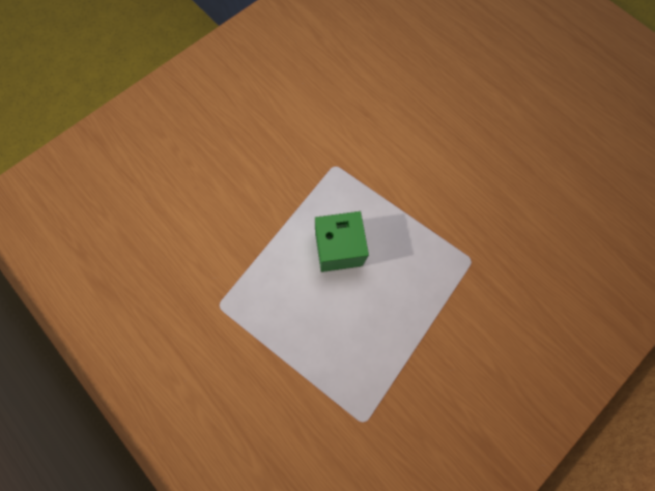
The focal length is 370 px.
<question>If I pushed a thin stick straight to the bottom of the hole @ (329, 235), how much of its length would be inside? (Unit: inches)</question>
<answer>0.9 inches.</answer>
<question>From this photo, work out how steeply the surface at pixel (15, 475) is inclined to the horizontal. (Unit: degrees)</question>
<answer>90 degrees.</answer>
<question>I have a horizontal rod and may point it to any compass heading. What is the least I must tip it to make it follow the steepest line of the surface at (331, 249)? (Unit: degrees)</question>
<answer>0 degrees.</answer>
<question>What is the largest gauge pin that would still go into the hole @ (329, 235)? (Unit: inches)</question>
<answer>0.5 inches.</answer>
